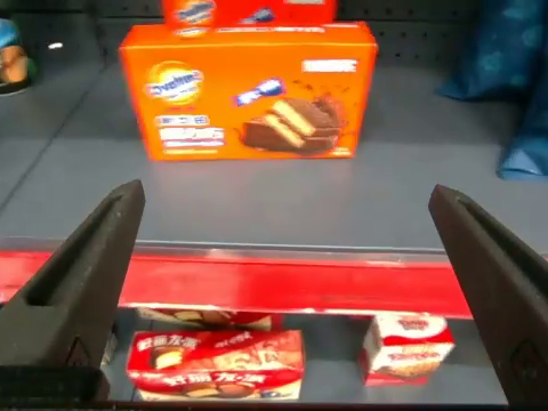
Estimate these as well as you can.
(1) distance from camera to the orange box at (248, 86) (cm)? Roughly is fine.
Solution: 27
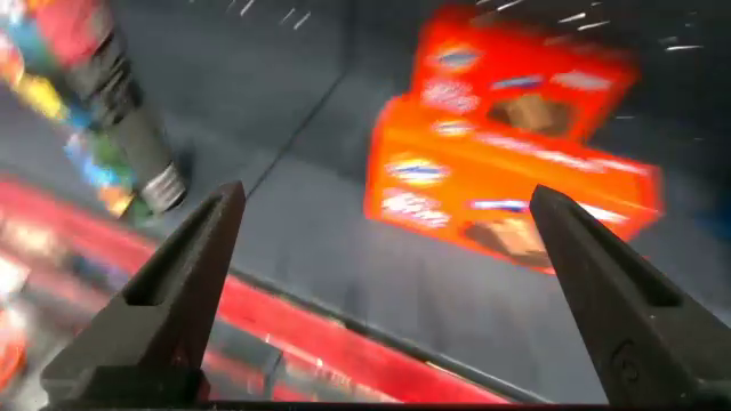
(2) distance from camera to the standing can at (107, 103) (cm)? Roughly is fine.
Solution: 22
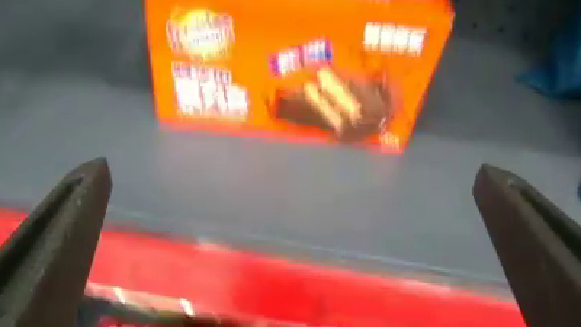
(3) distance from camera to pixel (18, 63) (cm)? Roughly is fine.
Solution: 36
